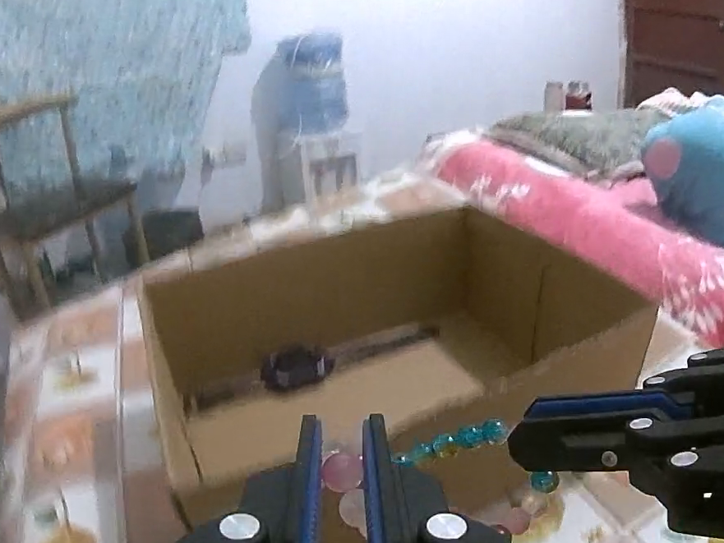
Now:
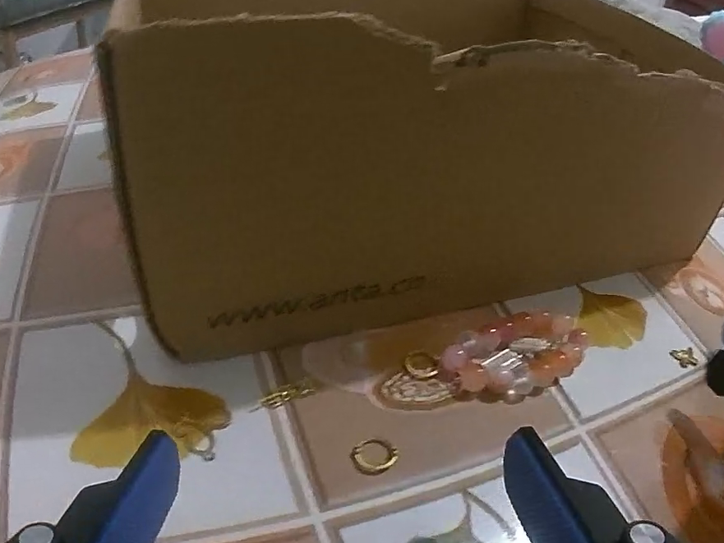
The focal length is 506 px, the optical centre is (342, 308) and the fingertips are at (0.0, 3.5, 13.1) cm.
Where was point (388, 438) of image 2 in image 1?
out of view
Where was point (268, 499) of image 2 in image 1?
out of view
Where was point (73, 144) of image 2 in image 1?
[125, 419]
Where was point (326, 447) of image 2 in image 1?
out of view
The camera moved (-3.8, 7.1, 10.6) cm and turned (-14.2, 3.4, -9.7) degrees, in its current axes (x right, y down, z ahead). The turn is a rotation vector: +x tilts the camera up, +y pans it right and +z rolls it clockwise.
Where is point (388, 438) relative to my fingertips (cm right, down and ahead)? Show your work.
Same point in image 1: out of view, so can't triangulate
Depth ≈ 15.7 cm
Right of the camera = (x - centre x) · depth / focal length = (388 - 342) · 15.7 / 506 = 1.4 cm
Down from the camera = (y - centre y) · depth / focal length = (438 - 308) · 15.7 / 506 = 4.0 cm
Offset = (right, down, depth) - fingertips = (1.4, 4.0, 15.7) - (0.0, 3.5, 13.1) = (1.4, 0.5, 2.6) cm
Between the fingers? no
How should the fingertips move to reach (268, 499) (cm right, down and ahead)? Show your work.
Same point in image 1: out of view, so can't triangulate
Depth ≈ 13.8 cm
Right of the camera ≈ -2.1 cm
Down from the camera ≈ 5.5 cm
Offset = (right, down, depth) - fingertips = (-2.1, 5.5, 13.8) - (0.0, 3.5, 13.1) = (-2.1, 2.0, 0.7) cm
Between the fingers? no
